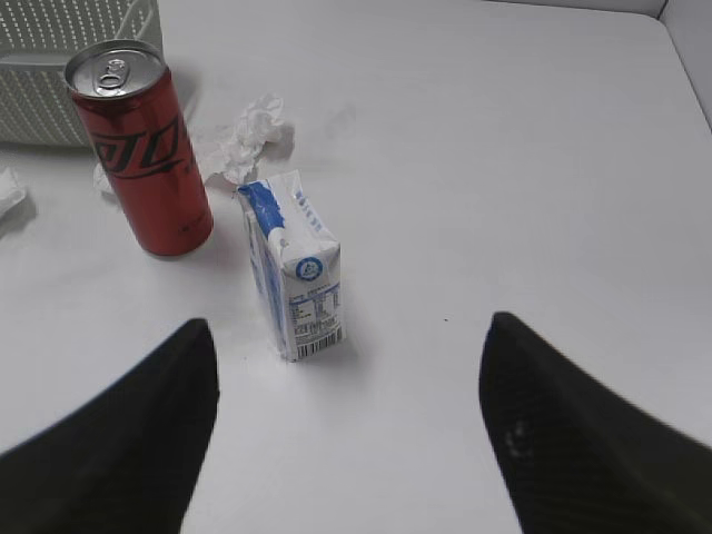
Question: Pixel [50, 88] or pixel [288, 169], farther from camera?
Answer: Pixel [288, 169]

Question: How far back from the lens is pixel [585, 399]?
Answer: 3.3in

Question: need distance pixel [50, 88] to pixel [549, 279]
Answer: 14.9in

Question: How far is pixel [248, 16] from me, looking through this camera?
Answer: 24.0in

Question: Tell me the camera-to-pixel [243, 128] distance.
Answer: 18.2in

